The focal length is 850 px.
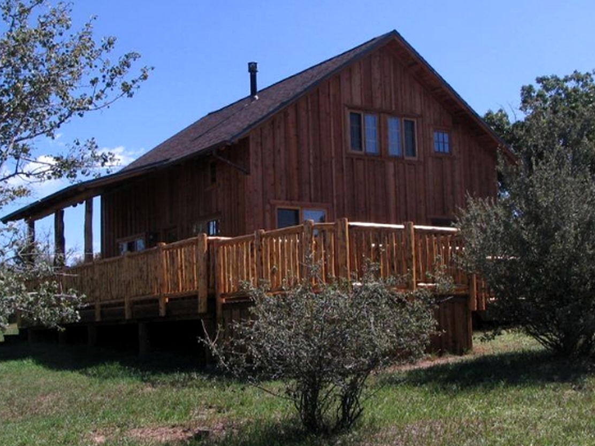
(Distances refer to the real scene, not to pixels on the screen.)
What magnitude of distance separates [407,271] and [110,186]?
1142 centimetres

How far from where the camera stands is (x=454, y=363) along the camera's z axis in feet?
41.9

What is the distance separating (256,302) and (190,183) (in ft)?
41.1

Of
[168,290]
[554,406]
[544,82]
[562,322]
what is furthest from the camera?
[544,82]

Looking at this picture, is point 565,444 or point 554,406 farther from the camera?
point 554,406

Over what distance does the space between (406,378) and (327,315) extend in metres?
3.70

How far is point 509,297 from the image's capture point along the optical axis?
12186 mm

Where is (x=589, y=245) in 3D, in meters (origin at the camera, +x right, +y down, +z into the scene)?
(3.94, 0.30, 11.47)

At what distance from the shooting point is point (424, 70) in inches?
844

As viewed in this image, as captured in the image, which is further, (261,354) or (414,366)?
(414,366)

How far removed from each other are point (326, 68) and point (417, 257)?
8210mm

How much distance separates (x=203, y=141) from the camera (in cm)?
2037

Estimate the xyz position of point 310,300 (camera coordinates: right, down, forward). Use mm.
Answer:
(134, 792, 8697)

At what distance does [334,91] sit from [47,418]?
37.7 feet

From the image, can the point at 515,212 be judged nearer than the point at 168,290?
Yes

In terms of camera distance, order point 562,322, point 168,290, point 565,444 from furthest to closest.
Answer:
1. point 168,290
2. point 562,322
3. point 565,444

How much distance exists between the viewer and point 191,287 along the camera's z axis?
1543 cm

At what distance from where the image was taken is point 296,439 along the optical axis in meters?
8.75

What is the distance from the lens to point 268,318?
869cm

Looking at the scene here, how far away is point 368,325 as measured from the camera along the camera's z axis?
8532 millimetres

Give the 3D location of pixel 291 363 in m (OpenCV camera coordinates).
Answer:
(-0.06, 1.41, 8.50)

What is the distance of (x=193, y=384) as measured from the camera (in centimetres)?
1301

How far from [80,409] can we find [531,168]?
7.56 metres
